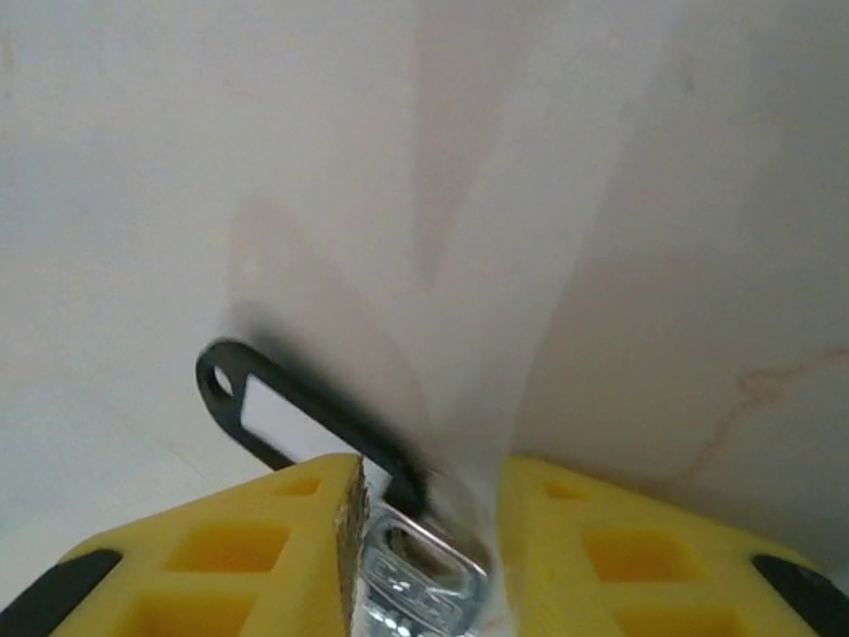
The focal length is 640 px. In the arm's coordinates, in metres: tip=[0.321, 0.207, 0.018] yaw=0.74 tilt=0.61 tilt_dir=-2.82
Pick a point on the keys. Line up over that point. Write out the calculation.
Keys: at (414, 574)
Where the gripper would land: (458, 464)
Gap right in the picture ≈ -0.007 m
Gap up in the picture ≈ -0.021 m
Picture right, in the arm's axes = (cos(yaw), sin(yaw)) = (cos(0.74), sin(0.74)) = (0.738, 0.674)
Picture up, in the arm's axes = (-sin(yaw), cos(yaw)) = (-0.674, 0.738)
Move = gap right × picture right + gap up × picture up = -0.007 × (0.738, 0.674) + (-0.021) × (-0.674, 0.738) = (0.009, -0.020) m
Goal = tip + move = (0.321, 0.207) + (0.009, -0.020) = (0.330, 0.187) m
Length of the move = √(0.009² + (-0.020)²) = 0.022 m
Already lined up (within 0.02 m)? 0.022 ≥ 0.02, so no
